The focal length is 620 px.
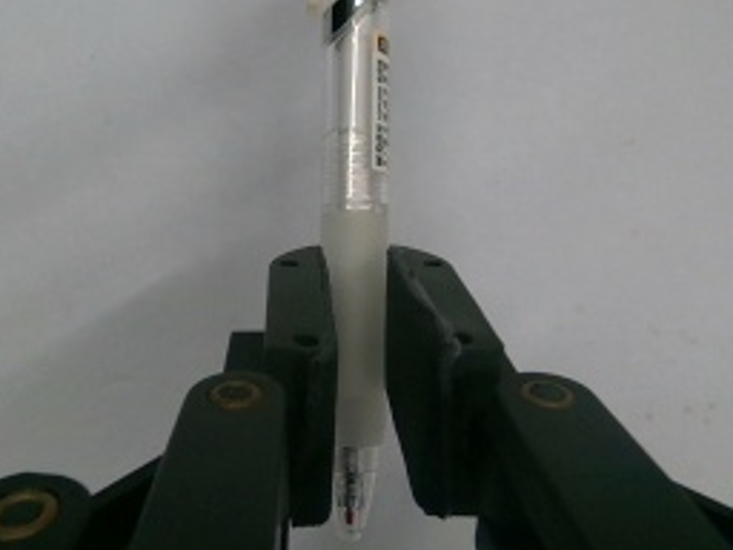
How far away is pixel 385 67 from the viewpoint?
102 millimetres

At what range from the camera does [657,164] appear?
0.520 ft

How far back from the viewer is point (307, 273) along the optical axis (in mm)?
99

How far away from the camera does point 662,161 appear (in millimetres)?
159

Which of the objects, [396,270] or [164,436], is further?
[164,436]

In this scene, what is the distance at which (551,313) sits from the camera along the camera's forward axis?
0.15m

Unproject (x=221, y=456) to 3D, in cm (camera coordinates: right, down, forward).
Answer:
(-1.5, 1.9, 6.2)

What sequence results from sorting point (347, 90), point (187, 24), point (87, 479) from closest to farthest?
1. point (347, 90)
2. point (87, 479)
3. point (187, 24)

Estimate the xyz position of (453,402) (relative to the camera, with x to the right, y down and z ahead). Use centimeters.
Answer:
(1.1, 1.6, 8.0)

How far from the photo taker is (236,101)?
141 millimetres

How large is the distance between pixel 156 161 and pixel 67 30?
37 millimetres

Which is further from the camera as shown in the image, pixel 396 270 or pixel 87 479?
pixel 87 479

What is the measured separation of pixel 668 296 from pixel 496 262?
1.68 inches

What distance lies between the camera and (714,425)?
15.0 centimetres

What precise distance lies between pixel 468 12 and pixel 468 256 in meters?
0.06

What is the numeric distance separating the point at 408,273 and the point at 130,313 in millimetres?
65

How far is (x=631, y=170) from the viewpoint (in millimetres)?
157

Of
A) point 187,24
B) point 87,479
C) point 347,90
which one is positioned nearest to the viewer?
point 347,90

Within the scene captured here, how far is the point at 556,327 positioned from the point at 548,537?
0.09 m

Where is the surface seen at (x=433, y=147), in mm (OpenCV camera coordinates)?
(15, -30, 148)

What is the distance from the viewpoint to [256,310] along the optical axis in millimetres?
134

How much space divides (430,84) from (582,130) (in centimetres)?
3.9

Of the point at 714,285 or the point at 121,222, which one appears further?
the point at 714,285
